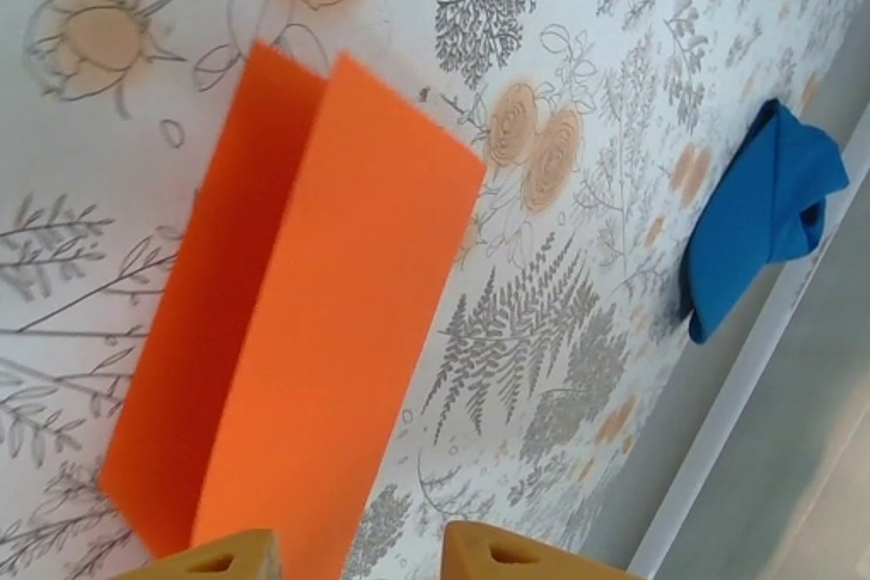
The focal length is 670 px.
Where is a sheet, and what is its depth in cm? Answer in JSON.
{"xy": [26, 63], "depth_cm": 10.0}
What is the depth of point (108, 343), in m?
0.132
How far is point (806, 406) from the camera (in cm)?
66.0
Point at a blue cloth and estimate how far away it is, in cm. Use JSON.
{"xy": [761, 217], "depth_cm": 46.8}
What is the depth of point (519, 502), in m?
0.416
